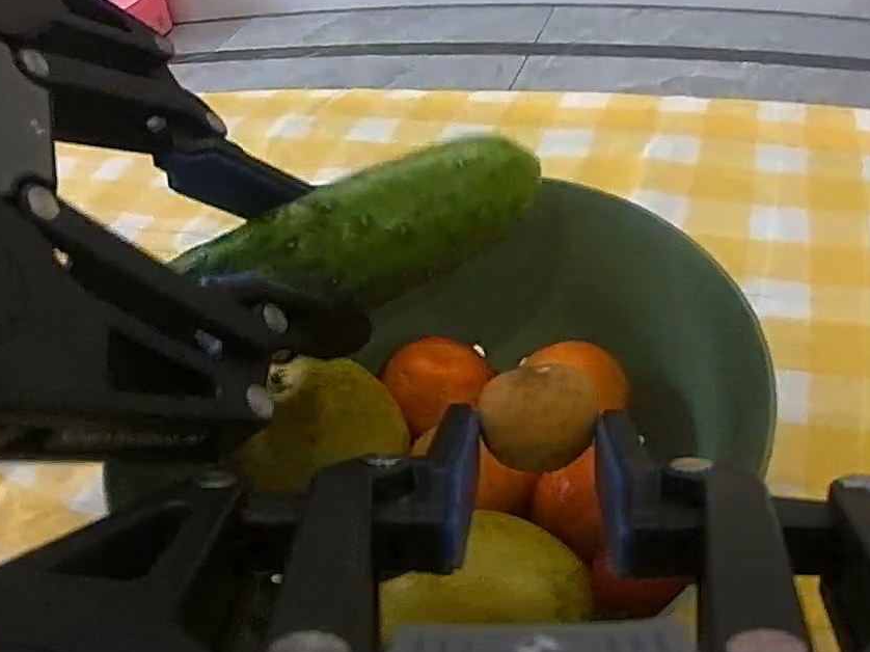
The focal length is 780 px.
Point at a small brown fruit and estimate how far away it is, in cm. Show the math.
Location: (536, 409)
Opposite edges: (531, 366), (550, 471)
Apparent size = sqrt((550 - 531)^2 + (471 - 366)^2) = 107 px
True size ≈ 2.0 cm
Depth = focal length * true size / apparent size = 780 * 2.0 / 107 = 14.6 cm
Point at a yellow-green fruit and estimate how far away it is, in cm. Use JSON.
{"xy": [333, 409], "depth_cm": 22.4}
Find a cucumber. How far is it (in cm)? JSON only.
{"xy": [391, 226], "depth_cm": 20.1}
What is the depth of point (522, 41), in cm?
155.2
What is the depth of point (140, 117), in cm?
18.7
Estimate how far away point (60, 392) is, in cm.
10.8
